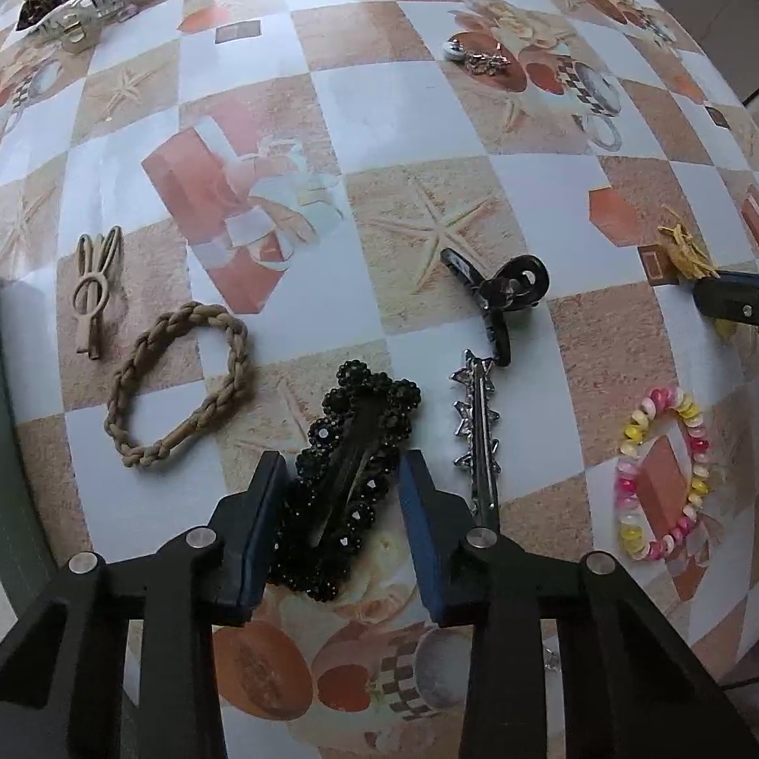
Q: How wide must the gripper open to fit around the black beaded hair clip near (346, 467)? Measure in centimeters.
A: 2.9 cm
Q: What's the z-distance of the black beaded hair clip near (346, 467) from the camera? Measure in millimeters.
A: 122 mm
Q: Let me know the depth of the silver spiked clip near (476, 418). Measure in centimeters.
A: 12.7 cm
